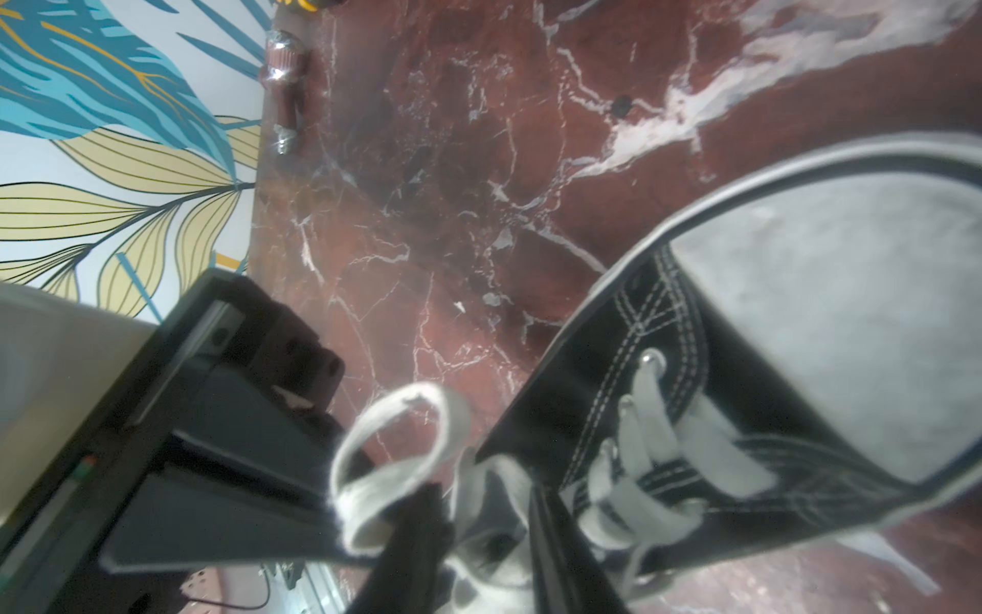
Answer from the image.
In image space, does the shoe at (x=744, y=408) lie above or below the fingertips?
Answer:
above
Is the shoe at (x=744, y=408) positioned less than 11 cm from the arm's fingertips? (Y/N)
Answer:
Y
